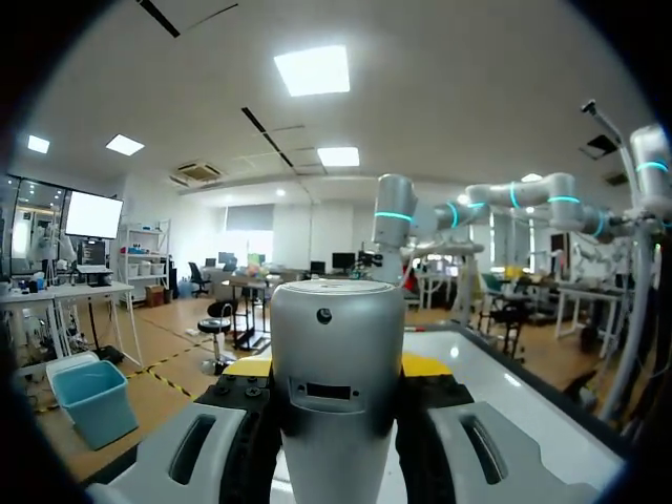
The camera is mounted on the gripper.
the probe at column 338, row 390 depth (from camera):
6.7 cm
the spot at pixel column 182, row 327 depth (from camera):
239.8 cm
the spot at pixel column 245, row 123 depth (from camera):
214.8 cm
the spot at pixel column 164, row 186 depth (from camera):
362.4 cm
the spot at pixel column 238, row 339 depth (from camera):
223.6 cm
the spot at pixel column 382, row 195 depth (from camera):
55.7 cm
